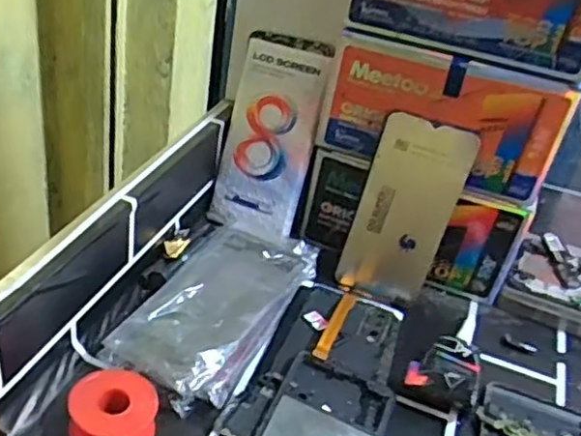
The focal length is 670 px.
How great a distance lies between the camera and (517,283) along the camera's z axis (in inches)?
22.70

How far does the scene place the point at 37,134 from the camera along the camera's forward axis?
100.3 cm

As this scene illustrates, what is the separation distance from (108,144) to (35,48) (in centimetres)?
16.9

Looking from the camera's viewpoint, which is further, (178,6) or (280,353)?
(178,6)

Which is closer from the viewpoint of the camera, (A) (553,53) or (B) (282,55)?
(A) (553,53)

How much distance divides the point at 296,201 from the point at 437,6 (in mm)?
193

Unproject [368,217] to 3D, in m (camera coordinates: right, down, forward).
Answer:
(0.062, 0.000, 0.561)

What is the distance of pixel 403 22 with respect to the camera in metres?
0.505

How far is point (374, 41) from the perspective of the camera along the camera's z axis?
51.7 centimetres

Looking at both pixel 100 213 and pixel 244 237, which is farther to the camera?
pixel 244 237

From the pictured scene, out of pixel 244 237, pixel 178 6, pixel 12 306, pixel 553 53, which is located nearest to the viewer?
pixel 12 306

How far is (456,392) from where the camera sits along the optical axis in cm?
46.1

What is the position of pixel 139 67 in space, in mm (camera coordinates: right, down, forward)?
(-218, -216, 949)

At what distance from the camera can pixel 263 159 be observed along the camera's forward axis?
58.7 cm

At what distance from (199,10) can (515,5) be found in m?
0.570

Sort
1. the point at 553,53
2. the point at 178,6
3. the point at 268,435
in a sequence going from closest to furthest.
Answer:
1. the point at 268,435
2. the point at 553,53
3. the point at 178,6

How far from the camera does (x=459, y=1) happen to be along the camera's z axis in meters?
0.483

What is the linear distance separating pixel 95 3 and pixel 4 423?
0.630 metres

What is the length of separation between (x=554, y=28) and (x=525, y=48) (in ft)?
0.067

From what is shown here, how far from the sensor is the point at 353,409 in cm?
45.1

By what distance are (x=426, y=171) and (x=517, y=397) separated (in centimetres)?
17.8

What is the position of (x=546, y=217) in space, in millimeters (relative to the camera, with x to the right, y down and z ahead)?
(242, 0, 676)

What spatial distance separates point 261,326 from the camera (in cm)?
48.5
